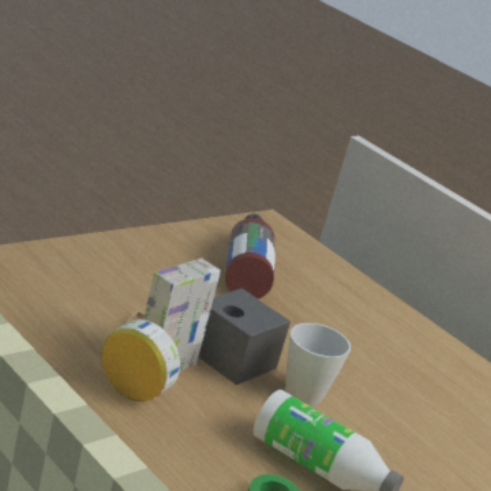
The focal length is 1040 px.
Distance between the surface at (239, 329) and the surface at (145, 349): 0.134 meters
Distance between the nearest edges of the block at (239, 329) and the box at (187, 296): 0.014 meters
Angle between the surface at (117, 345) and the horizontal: 90 deg
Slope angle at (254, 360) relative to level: 90 deg
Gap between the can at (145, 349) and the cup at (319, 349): 0.136 meters
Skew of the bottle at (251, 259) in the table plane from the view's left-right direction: 88 deg
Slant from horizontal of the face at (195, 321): 90 deg
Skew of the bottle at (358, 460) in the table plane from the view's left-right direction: 35 deg
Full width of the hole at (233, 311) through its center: 0.027 meters
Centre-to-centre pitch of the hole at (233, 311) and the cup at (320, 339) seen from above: 0.110 meters
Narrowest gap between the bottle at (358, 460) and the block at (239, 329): 0.079 meters
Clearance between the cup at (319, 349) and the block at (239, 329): 0.019 meters
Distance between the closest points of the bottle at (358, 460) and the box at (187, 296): 0.132 meters
